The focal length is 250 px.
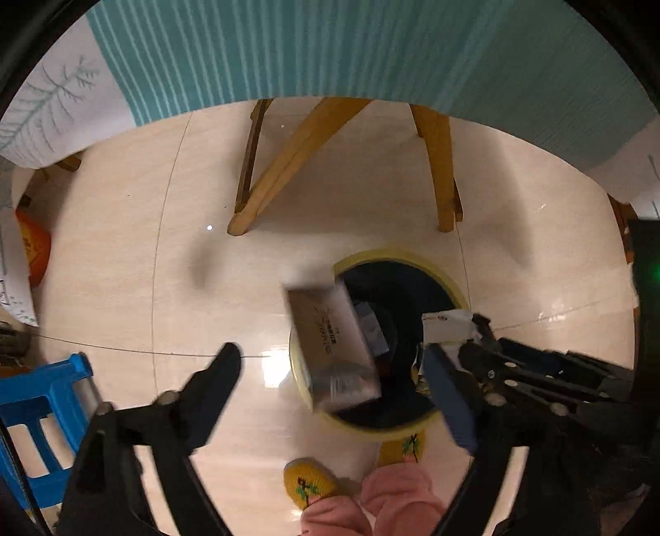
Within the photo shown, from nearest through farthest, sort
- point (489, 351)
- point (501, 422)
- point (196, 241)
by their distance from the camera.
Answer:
1. point (501, 422)
2. point (489, 351)
3. point (196, 241)

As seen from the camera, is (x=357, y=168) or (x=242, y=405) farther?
(x=357, y=168)

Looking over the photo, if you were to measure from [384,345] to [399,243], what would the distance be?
9.23 inches

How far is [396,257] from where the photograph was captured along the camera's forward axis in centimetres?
30.2

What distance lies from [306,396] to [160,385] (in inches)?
17.13

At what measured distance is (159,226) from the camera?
0.536 metres

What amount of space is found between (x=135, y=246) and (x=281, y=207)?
15.94 inches

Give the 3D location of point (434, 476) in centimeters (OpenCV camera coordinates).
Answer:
(26.9, 49.9, 45.8)

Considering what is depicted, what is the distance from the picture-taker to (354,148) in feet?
2.015

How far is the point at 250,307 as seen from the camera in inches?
20.26

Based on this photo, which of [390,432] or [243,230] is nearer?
[390,432]

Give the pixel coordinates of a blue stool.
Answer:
(37, 396)

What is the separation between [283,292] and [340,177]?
313mm

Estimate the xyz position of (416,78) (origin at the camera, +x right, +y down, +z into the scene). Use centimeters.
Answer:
(2.8, -6.4, 5.9)

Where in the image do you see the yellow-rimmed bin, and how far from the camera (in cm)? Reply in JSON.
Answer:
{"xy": [396, 254], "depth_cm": 30.2}

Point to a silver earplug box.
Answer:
[330, 342]

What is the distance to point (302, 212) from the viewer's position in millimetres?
565

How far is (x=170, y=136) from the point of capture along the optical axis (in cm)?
59.6

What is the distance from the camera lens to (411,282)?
1.173 ft

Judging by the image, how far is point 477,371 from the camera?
12.5cm
